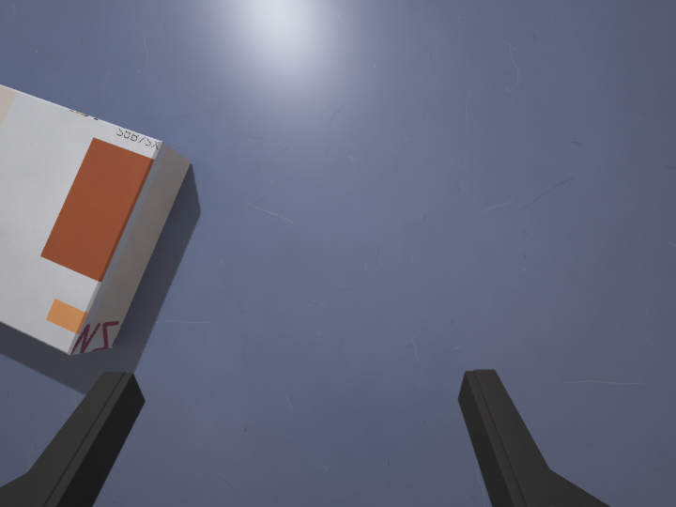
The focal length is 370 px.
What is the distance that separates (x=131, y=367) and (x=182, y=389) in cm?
2.4

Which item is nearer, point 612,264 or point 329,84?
point 612,264

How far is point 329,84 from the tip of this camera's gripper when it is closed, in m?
0.124

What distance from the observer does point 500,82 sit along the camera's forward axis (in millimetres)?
152

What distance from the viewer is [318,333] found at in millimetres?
148

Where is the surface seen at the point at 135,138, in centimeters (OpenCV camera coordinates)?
(-7.7, -4.4, 14.2)

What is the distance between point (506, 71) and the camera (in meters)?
0.152

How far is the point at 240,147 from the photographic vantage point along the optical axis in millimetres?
161

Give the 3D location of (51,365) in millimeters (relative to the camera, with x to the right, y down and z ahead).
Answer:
(-122, 48, 160)

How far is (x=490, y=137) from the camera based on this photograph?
0.149m

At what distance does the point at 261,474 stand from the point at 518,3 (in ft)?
0.708

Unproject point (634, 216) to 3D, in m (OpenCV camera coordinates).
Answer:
(0.110, -0.014, 0.139)

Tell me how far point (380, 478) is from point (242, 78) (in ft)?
0.568

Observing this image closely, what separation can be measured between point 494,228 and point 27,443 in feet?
0.692

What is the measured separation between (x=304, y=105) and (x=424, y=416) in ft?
0.441

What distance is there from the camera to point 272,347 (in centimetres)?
14.9

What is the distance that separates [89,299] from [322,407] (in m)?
0.095

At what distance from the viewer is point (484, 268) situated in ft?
0.471

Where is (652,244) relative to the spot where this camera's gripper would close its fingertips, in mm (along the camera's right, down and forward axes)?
(126, -38, 39)

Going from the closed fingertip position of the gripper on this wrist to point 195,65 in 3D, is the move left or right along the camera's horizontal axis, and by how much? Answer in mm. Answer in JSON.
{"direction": "left", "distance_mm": 54}

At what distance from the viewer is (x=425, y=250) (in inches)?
5.79

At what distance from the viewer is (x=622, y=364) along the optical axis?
0.134 m

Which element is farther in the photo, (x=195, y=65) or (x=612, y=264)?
(x=195, y=65)
